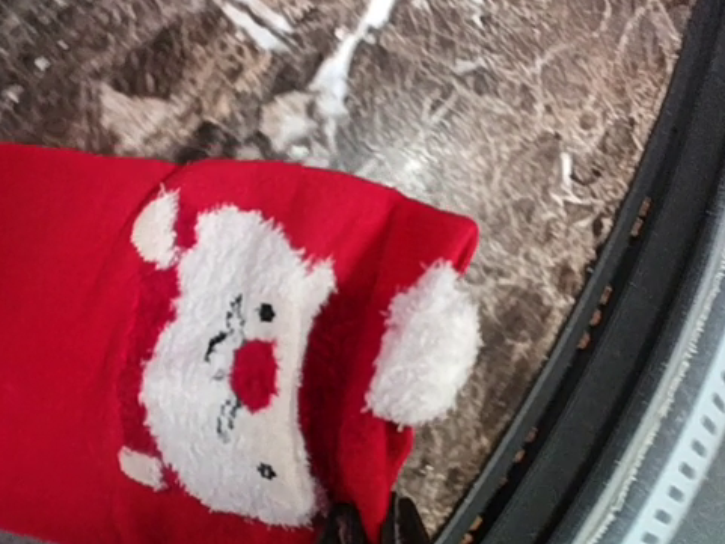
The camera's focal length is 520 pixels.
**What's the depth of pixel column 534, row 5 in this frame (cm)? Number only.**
13.6

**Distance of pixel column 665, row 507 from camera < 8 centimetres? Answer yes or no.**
No.

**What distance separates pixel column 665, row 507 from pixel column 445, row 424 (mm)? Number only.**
126

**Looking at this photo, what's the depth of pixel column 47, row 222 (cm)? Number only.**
8.5

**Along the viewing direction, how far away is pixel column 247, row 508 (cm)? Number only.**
9.3

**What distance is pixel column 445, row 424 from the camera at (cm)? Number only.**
13.3

